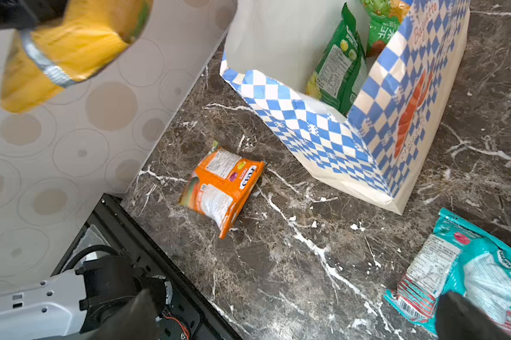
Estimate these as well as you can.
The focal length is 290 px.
If we only count the gripper's forward direction, how far is the small orange packet seen at (224, 177) from the fingertips? [centimetres] Answer in JSON. -> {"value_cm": 37.4}
Determine if the slippery teal packet seen at (464, 262) is positioned left of the end effector. Answer in JSON. -> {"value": false}
how far do I still have to push forward to be even with the slippery teal packet seen at (464, 262)
[centimetres] Answer in JSON. -> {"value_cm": 17.6}
Measure the sideways offset of the small orange packet seen at (224, 177) from the jaws. [centimetres] Answer in JSON. Positive means left. -> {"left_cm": 13.1}
